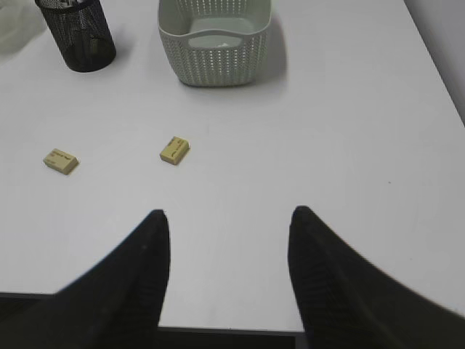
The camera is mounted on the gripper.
To get the yellow eraser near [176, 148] to the basket near [215, 39], which way does it have to go in the frame: down or up? -> Up
if the fingers only open to 40 millimeters, is the yellow eraser too wide for them? Write 1 for yes and 0 for no. -> 0
